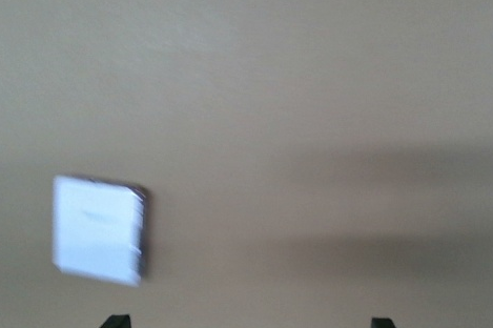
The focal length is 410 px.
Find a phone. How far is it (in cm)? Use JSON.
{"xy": [99, 227], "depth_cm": 34.8}
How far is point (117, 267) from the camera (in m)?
0.355
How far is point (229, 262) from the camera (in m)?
0.354
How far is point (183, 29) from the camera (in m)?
0.319
